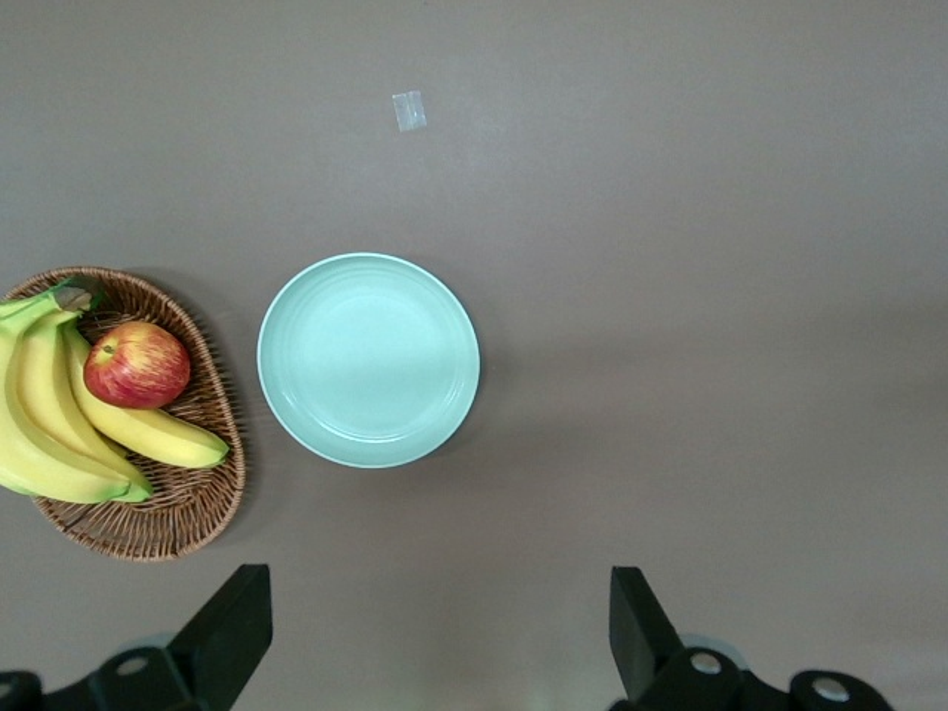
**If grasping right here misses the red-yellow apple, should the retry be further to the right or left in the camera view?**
left

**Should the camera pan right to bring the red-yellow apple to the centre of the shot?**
no

